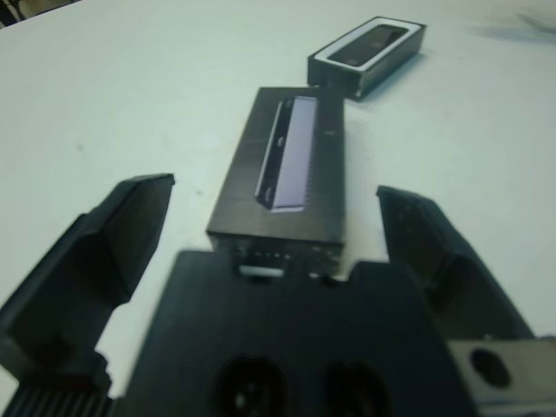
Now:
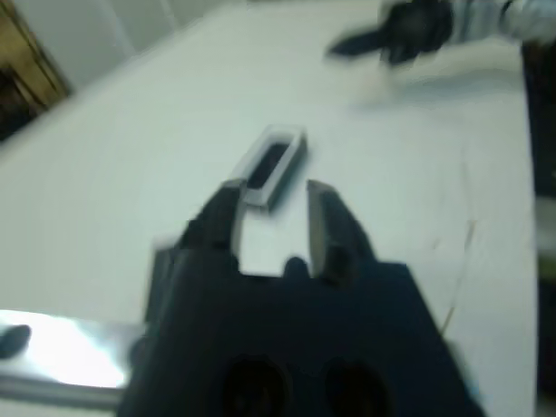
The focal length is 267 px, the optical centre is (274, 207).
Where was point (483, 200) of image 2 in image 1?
out of view
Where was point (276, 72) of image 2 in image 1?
out of view
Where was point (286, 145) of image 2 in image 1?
[398, 32]
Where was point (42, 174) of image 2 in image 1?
[97, 28]
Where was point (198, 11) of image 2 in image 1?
out of view
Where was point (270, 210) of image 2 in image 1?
[363, 96]
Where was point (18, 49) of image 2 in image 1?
out of view
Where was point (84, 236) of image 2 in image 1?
[128, 85]
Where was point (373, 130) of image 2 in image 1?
[508, 50]
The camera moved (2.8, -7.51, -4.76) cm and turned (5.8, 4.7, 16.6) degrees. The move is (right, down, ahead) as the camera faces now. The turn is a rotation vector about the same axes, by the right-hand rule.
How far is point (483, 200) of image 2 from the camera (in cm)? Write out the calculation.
Match in image 1: out of view, so can't triangulate
Depth: about 21.6 cm
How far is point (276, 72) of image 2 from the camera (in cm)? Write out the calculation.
Match in image 1: out of view, so can't triangulate
Depth: about 45.9 cm
